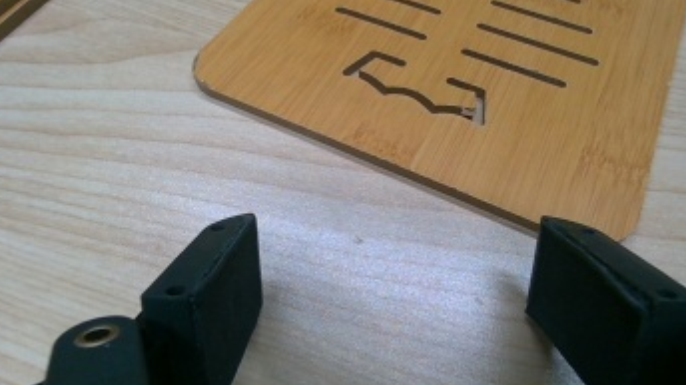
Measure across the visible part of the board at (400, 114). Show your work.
Physical span ≈ 12.5 cm
Edges: (260, 114), (661, 114)
Apparent span = 661 - 260 = 401 px
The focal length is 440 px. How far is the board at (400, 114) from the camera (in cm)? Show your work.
Depth = focal length · physical span / apparent span = 440 · 12.5 / 401 = 13.7 cm
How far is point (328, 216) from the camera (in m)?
0.118
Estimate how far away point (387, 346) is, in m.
0.101
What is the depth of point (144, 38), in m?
0.152
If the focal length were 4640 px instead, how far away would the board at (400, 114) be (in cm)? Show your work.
Depth = focal length · physical span / apparent span = 4640 · 12.5 / 401 = 144.6 cm
